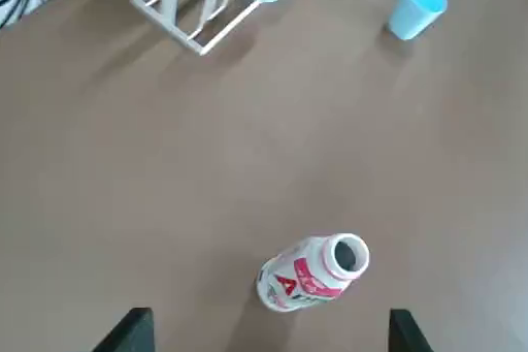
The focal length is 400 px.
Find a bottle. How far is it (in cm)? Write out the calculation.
Location: (311, 270)
Edges: (304, 238), (321, 302)
Span in pixels = sqrt((321 - 304)^2 + (302 - 238)^2) = 66 px
True span ≈ 6.2 cm
Depth = focal length * true span / span in pixels = 400 * 6.2 / 66 = 37.6 cm
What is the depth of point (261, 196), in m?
0.540
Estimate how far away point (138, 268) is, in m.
0.456
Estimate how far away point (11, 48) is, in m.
0.499
